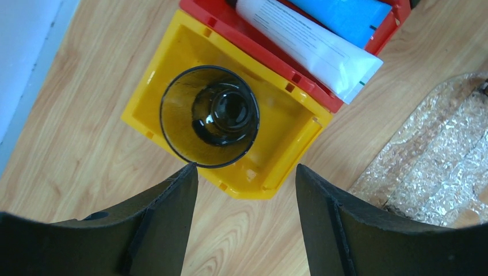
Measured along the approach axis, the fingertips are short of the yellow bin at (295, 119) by 125 millimeters.
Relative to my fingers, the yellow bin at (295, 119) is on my right.
